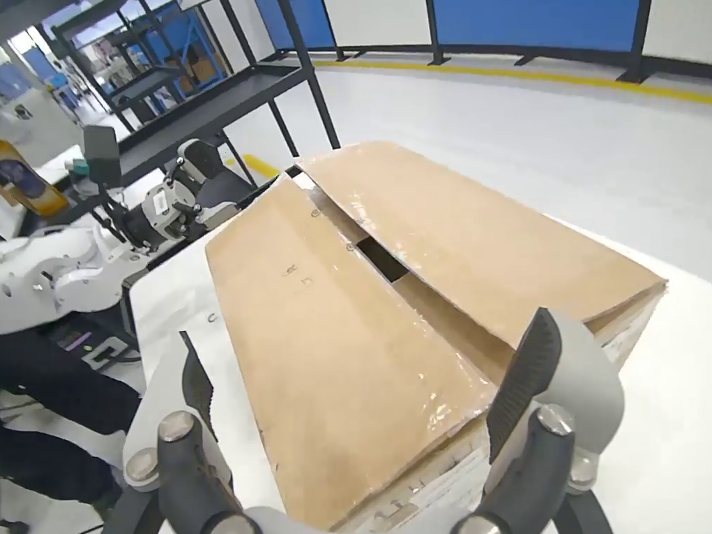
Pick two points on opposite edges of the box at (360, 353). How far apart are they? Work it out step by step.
Physical size ≈ 23.3 cm
Opposite edges: (264, 444), (520, 204)
Size in pixels = √((520 − 264)² + (444 − 204)²) = 351 px
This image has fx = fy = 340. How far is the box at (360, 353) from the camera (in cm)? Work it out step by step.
Depth = focal length × physical size / size in pixels = 340 × 23.3 / 351 = 22.6 cm
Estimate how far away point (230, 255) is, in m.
0.328
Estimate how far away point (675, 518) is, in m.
0.239
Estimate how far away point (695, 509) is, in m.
0.237
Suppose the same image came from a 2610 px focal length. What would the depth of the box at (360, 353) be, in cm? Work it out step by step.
Depth = focal length × physical size / size in pixels = 2610 × 23.3 / 351 = 173.3 cm
